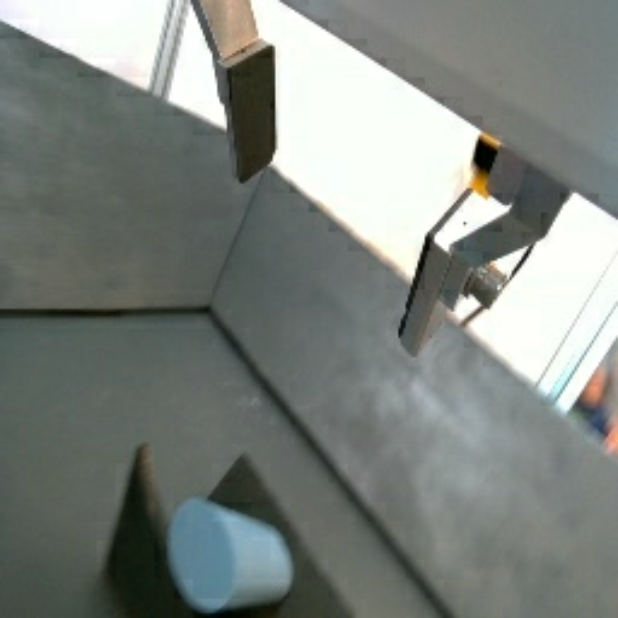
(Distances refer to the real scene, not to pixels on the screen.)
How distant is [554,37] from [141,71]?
3.439 ft

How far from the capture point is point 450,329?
0.45m

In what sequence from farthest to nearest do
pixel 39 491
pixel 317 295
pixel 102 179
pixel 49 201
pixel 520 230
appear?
pixel 317 295, pixel 102 179, pixel 49 201, pixel 39 491, pixel 520 230

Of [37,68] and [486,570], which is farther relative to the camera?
[37,68]

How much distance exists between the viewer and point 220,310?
502mm

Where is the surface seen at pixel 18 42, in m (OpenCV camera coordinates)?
(-0.270, -0.193, 0.358)

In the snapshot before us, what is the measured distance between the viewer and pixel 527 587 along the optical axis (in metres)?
0.33

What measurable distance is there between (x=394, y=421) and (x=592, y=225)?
30.9 cm

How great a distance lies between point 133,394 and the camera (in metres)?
0.34

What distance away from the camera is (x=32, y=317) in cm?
35.0

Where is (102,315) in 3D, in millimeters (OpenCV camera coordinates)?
(-213, 3, 402)

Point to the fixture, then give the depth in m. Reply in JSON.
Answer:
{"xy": [150, 512], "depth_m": 0.201}

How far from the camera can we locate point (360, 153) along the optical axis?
2.043 ft

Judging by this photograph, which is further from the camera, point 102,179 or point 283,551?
point 102,179

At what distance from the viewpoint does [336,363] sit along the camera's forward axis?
44.7 cm

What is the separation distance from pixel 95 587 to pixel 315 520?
182 mm

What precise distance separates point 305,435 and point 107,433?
0.662 feet

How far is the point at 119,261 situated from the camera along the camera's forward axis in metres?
0.41
